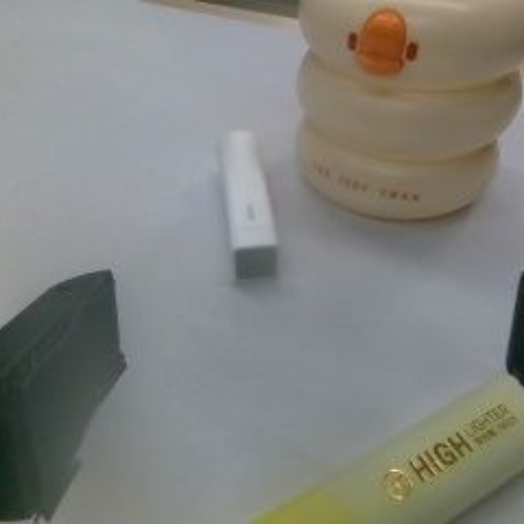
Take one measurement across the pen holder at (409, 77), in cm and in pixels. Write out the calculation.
Real span ≈ 9.0 cm
Edge pixels: (304, 110), (516, 110)
Span in the image = 516 - 304 = 212 px
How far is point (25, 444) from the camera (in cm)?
6.3
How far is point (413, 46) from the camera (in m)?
0.170
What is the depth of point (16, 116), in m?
0.313
